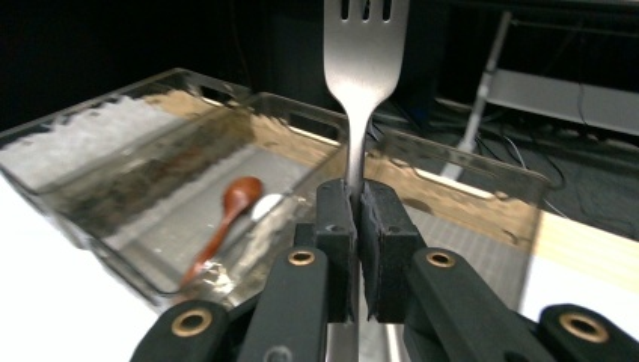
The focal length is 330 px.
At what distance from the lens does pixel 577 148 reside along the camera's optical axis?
1.584 metres

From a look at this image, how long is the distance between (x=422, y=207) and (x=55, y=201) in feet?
1.169

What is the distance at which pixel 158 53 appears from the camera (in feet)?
3.929

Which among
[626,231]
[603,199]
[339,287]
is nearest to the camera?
[339,287]

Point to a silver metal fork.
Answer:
(365, 52)

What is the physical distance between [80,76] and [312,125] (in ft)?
2.968

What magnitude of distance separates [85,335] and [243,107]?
0.908ft

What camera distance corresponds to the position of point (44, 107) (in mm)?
892

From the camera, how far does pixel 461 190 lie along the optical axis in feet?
1.110

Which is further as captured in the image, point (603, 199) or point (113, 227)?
point (603, 199)

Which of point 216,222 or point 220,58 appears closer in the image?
point 216,222

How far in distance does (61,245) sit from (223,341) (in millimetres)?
379

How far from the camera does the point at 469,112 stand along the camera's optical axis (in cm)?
186.1

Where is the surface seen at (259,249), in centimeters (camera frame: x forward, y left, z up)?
(26.5, 4.8, -5.5)

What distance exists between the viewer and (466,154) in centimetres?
31.4

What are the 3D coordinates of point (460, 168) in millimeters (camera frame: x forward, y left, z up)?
(326, -141, 13)

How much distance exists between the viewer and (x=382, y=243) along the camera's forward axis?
0.074m

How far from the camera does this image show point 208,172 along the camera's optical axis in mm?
398
